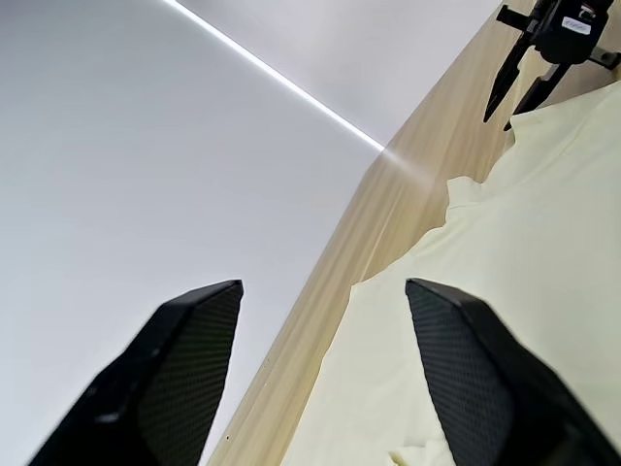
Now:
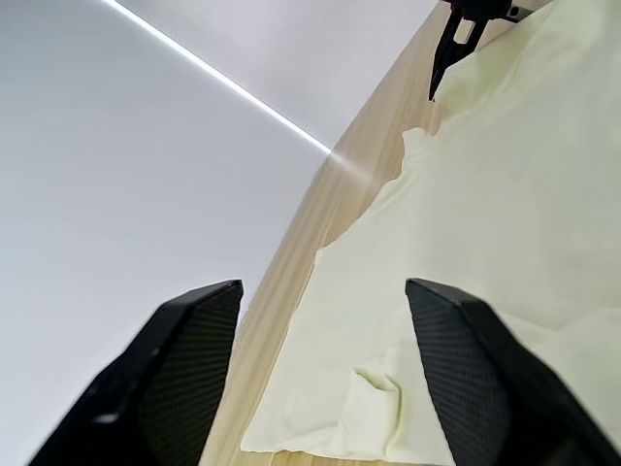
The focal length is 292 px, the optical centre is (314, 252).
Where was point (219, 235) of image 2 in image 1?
[271, 231]
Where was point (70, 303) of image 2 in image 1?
[138, 288]
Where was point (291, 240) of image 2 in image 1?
[340, 239]
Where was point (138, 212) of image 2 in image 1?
[199, 206]
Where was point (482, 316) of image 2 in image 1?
on the gripper
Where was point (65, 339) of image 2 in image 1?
[133, 321]
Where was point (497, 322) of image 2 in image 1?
on the gripper
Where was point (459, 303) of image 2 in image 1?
on the gripper
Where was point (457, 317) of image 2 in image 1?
on the gripper
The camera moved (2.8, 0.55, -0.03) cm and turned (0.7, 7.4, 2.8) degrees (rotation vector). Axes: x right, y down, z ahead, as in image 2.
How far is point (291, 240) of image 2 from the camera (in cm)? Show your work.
Same point in image 1: (340, 239)
Lens distortion: small
With the camera's turn undone = (340, 239) rotated by (-0.7, -7.4, -2.8) degrees = (302, 242)
Parallax in x = 302 - 291 = 11 px
Pixels from centre = 302 - 314 = -12 px
Depth = (focal length * move right - pixels from centre * move ahead) / parallax = (292 * 2.8 - (-12) * (-0.03)) / 11 = (817.6 - 0.36) / 11 = 817.24 / 11 = 74.3 cm
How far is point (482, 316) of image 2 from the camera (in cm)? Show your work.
Same point in image 1: it moves with the camera, so can't triangulate
Estimated depth ≈ 6.7 cm
